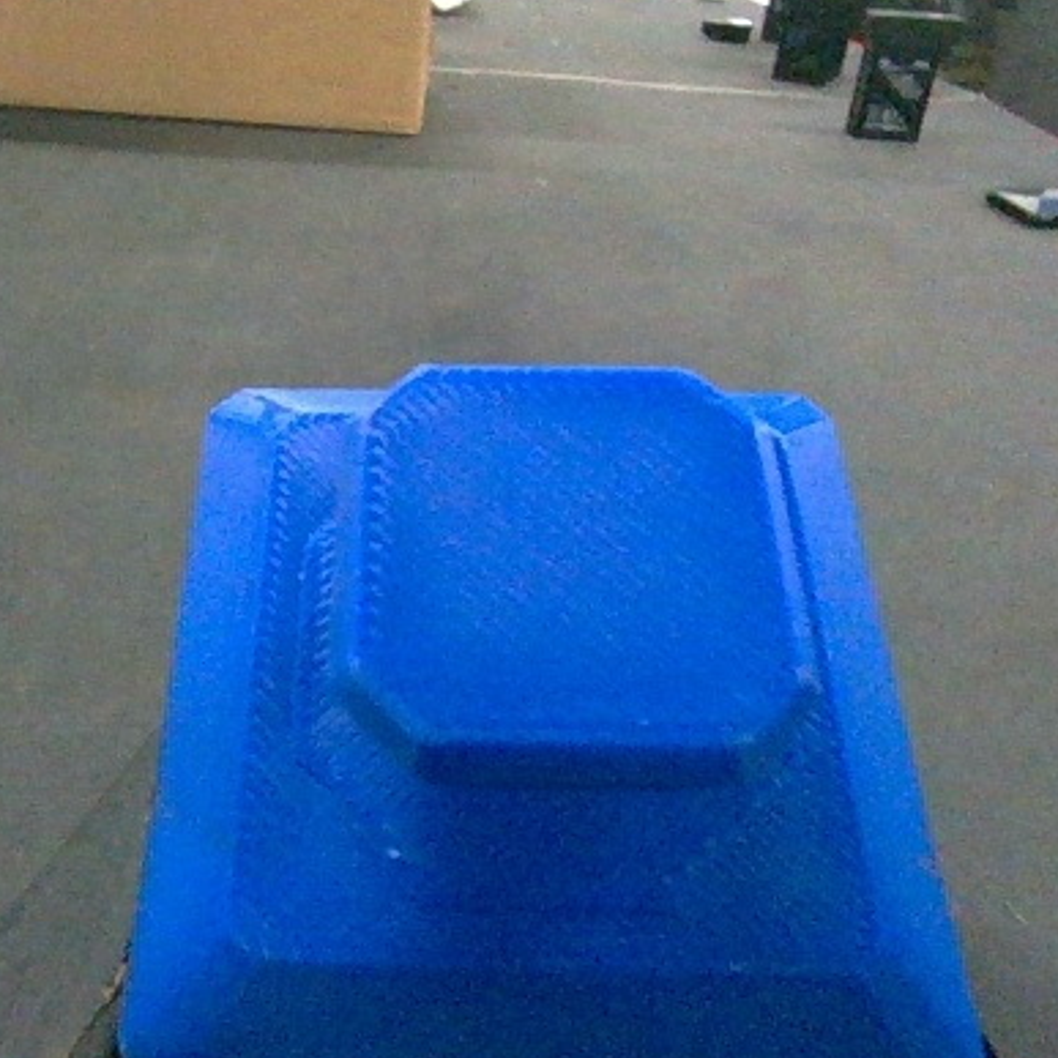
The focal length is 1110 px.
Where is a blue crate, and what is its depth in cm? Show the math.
Position in the image: (621, 906)
Opposite edges: (168, 731), (903, 731)
Apparent size = 903 - 168 = 735 px
Physical size ≈ 4.4 cm
Distance from the camera = focal length · physical size / apparent size = 1110 · 4.4 / 735 = 6.6 cm
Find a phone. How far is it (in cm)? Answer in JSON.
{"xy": [1026, 206], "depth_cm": 102.9}
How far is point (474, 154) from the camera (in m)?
1.10
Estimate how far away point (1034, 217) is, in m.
1.02
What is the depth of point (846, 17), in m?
1.51
